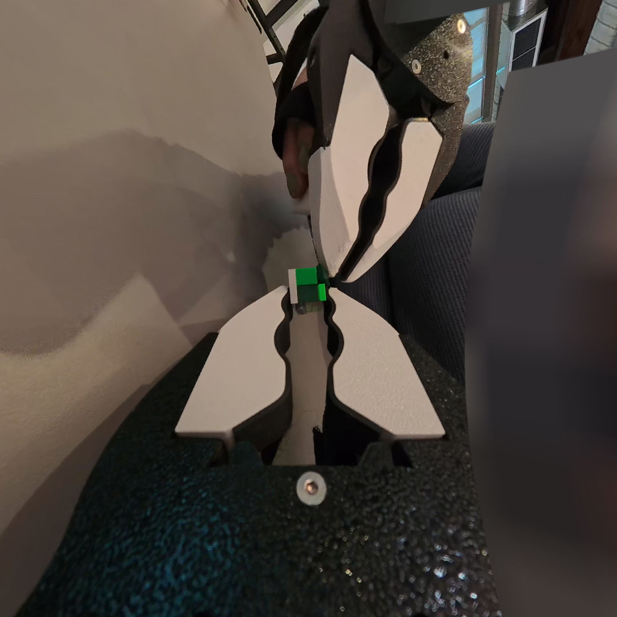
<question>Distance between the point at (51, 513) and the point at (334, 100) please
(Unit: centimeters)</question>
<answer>about 16.5 cm</answer>
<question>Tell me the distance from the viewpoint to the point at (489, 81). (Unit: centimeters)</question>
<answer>about 408.5 cm</answer>
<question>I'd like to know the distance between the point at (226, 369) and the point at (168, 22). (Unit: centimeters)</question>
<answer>about 31.8 cm</answer>
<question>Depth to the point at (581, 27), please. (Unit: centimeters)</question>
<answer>about 271.7 cm</answer>
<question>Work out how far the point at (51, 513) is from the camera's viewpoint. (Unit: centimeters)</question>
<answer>about 6.6 cm</answer>
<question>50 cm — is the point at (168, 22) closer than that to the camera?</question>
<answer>yes</answer>
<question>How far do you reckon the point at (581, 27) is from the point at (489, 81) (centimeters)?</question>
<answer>about 150.5 cm</answer>
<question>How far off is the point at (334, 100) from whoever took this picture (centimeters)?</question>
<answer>about 10.8 cm</answer>
